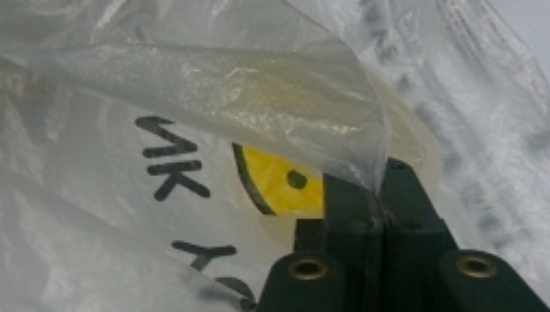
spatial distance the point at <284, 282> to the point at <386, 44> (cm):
24.3
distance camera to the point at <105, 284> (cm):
25.1
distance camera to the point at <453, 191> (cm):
25.3
